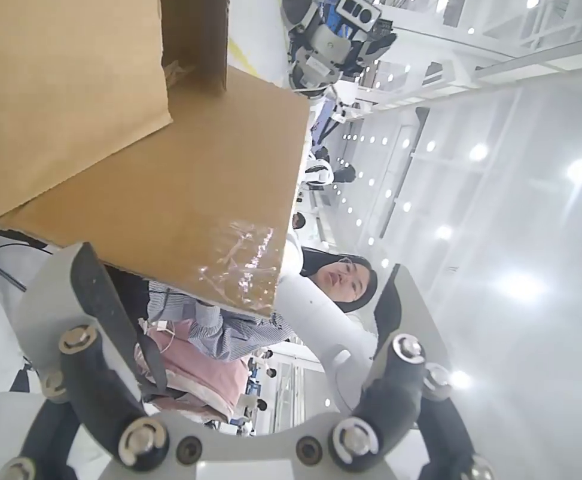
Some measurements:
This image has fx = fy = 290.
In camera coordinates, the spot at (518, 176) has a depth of 4.53 meters.
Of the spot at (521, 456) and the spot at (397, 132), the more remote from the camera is the spot at (397, 132).
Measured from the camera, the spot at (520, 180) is 4.49 meters away.
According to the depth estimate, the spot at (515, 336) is 4.37 meters from the camera.
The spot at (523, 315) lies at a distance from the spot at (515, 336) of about 0.34 meters.
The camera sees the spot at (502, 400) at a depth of 4.39 meters.
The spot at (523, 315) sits 4.32 meters from the camera.
